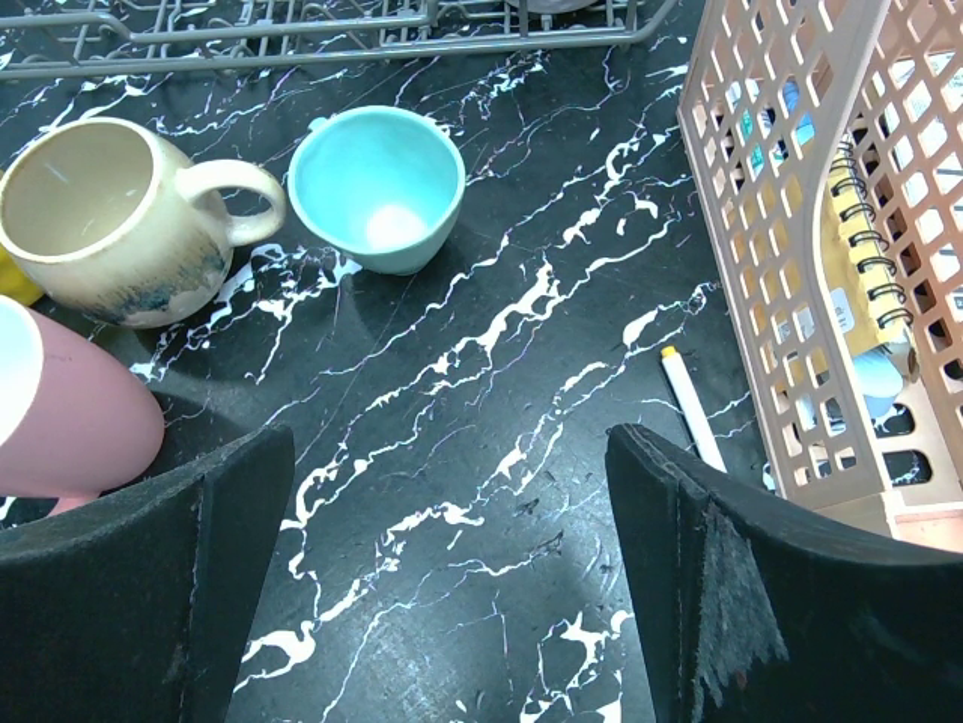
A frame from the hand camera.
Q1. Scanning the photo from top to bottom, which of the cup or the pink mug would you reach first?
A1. The cup

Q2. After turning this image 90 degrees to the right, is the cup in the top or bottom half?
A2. Top

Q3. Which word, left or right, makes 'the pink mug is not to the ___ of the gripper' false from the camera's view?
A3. Left

